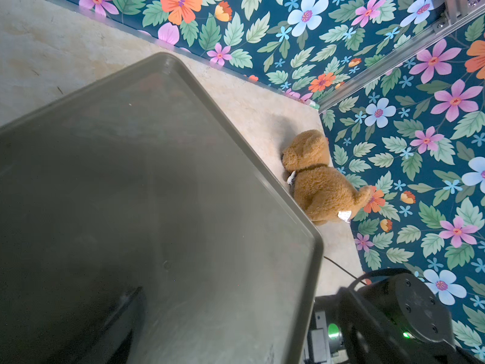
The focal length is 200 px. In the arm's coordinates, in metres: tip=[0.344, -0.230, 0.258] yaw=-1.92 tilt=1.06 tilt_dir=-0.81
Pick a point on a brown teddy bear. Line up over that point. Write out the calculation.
Brown teddy bear: pixel (326, 195)
Where the gripper would land: (202, 294)
Offset right in the image: about 0.336 m
Offset up in the image: about 0.171 m
Image right, in the arm's axes = (cos(yaw), sin(yaw)) = (cos(-1.92), sin(-1.92)) = (-0.342, -0.940)
Image up, in the arm's axes = (-sin(yaw), cos(yaw)) = (0.940, -0.342)
Move = offset right * image right + offset up * image up = 0.336 * (-0.342, -0.940) + 0.171 * (0.940, -0.342) = (0.046, -0.374) m
New position = tip + move = (0.344, -0.230) + (0.046, -0.374) = (0.390, -0.604) m
Length of the move = sqrt(0.046^2 + (-0.374)^2) = 0.377 m
Already lined up (within 0.02 m)? 0.377 >= 0.02, so no
